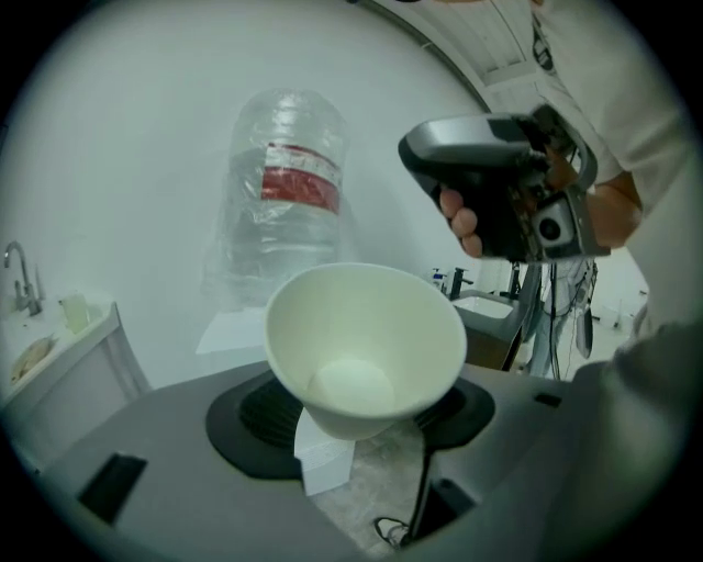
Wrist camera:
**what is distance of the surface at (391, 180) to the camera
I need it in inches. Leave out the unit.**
23.5

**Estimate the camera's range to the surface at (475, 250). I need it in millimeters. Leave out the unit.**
107

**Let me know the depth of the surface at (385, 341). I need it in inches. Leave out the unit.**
3.9

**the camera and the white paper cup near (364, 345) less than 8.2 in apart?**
Yep.

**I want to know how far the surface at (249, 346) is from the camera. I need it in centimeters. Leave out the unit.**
20.7

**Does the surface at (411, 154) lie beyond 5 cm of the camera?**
Yep.

